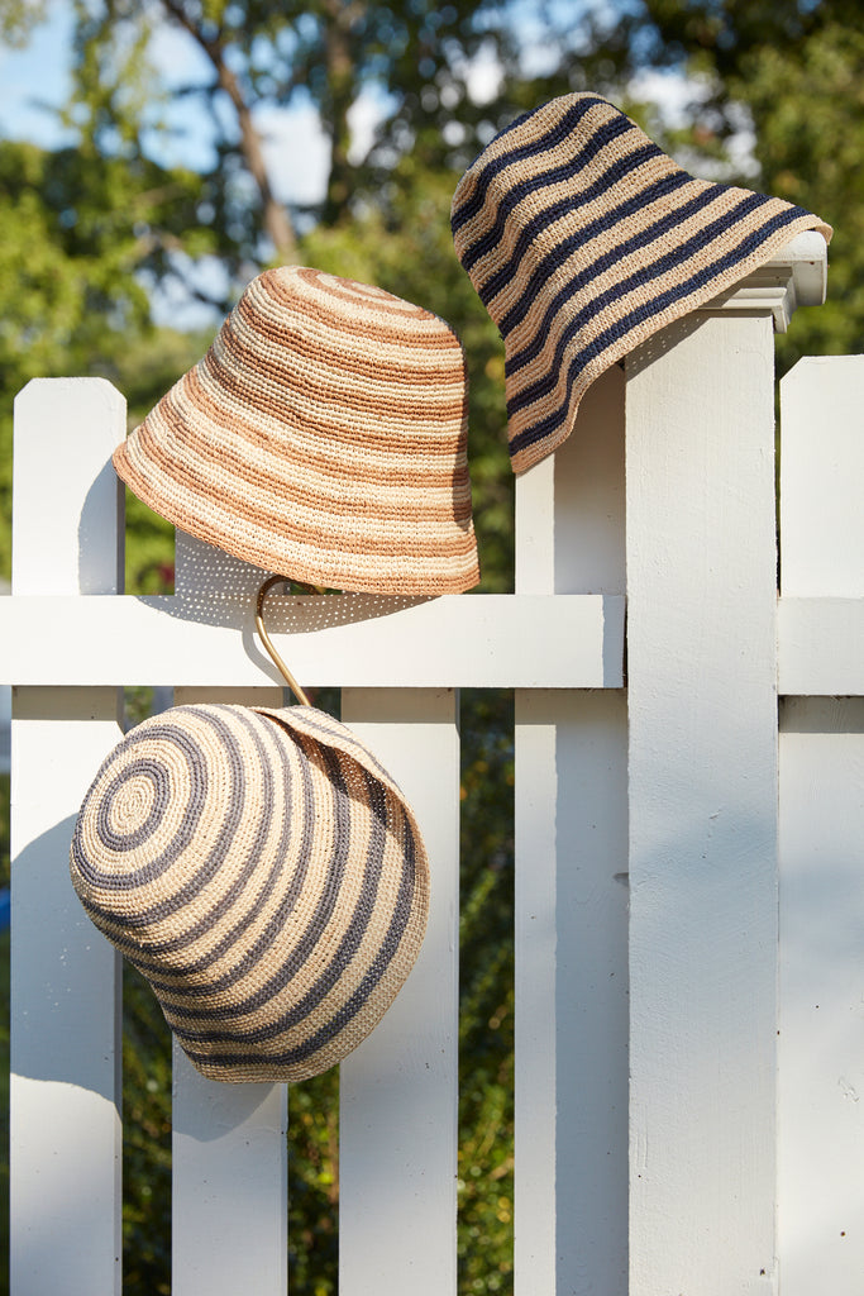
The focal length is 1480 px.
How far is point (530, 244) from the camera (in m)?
1.174
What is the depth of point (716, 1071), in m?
1.181
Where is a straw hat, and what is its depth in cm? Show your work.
Pixel: (254, 882)
Opposite edges: (166, 711), (342, 1057)
Apparent span = sqrt((342 - 166)^2 + (1057 - 711)^2) = 388 px
Actual span ≈ 29.2 cm
Distance = focal length * actual span / apparent span = 1480 * 29.2 / 388 = 111.4 cm
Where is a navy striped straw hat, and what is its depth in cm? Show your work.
Pixel: (595, 252)
Opposite edges: (504, 342), (681, 168)
Apparent span = sqrt((681 - 504)^2 + (342 - 168)^2) = 248 px
Actual span ≈ 19.4 cm
Distance = focal length * actual span / apparent span = 1480 * 19.4 / 248 = 115.8 cm
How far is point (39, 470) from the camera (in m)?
1.289
